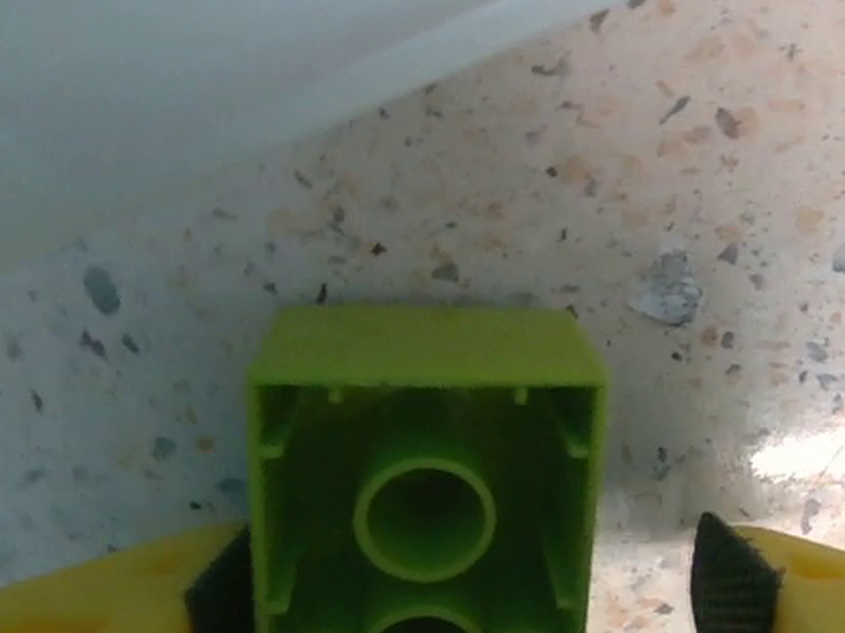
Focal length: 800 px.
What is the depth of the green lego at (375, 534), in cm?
7.3
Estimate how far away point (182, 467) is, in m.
0.09
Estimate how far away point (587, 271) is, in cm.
9.1
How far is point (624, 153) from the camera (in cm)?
8.7
